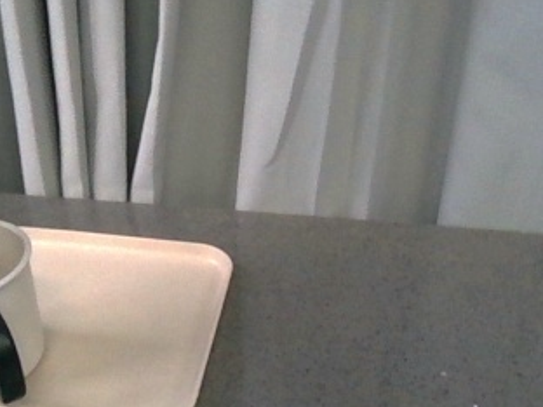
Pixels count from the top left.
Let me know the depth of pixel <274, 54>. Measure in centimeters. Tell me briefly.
Pixel <274, 54> has a depth from the camera of 59.6 centimetres.
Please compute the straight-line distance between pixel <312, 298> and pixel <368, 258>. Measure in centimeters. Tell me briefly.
The real-world distance between pixel <312, 298> and pixel <368, 258> is approximately 8.5 centimetres.
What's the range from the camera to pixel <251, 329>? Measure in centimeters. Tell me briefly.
From the lens, pixel <251, 329> is about 51.7 centimetres away.
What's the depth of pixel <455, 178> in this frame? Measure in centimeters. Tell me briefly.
In camera coordinates, pixel <455, 178> has a depth of 65.5 centimetres.
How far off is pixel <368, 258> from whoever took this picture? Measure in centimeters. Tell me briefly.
From the viewpoint of this photo, pixel <368, 258> is 62.1 centimetres away.
